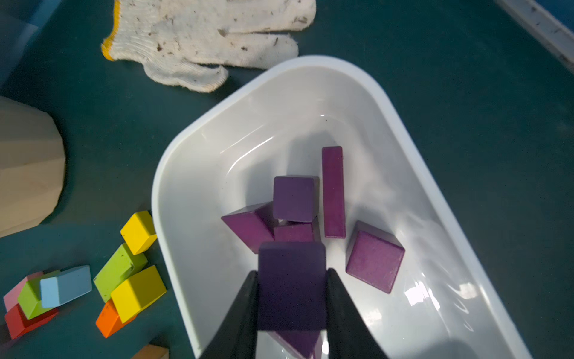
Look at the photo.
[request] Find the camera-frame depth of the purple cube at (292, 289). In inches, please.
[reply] About 3.2 inches.
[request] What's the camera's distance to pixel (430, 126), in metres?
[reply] That's 0.149 metres.
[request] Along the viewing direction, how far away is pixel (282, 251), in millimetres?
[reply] It's 85 millimetres away.
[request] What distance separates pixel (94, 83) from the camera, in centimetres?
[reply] Somewhere near 25.1 centimetres.
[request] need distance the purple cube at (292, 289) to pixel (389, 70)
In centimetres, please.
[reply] Estimated: 16.0 centimetres.
